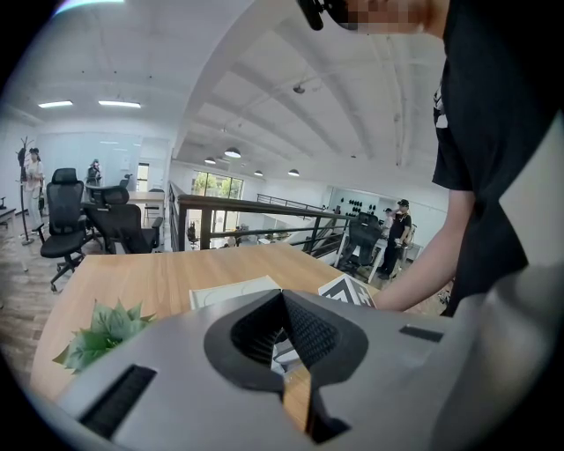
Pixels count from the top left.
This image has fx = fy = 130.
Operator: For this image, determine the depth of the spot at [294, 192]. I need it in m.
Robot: 6.81 metres
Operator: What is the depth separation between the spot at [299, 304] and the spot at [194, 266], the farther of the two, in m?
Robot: 0.41 metres
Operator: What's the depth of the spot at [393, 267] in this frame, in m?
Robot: 2.27 metres
